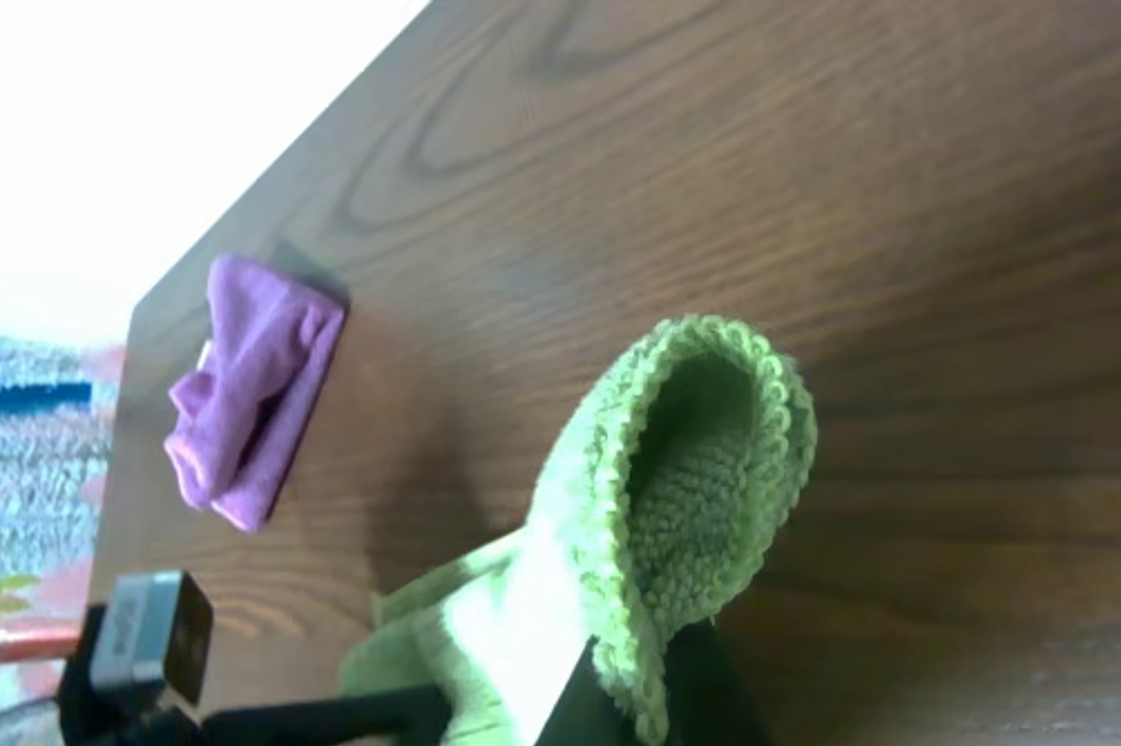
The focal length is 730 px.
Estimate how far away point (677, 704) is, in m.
0.068
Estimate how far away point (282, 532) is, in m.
0.428
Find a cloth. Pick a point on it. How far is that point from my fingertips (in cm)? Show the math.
Where the fingertips would meet: pixel (641, 665), depth ≈ 9.5 cm
Cloth: pixel (244, 398), depth ≈ 39.3 cm
Ahead = object depth - fingertip depth = 39.3 - 9.5 = 29.8 cm
Right of the fingertips ≈ -21.7 cm
Down from the fingertips ≈ -3.5 cm
Total distance = √(ahead² + right² + down²) = √(29.8² + (-21.7)² + (-3.5)²) = 37.0 cm
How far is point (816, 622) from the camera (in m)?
0.192
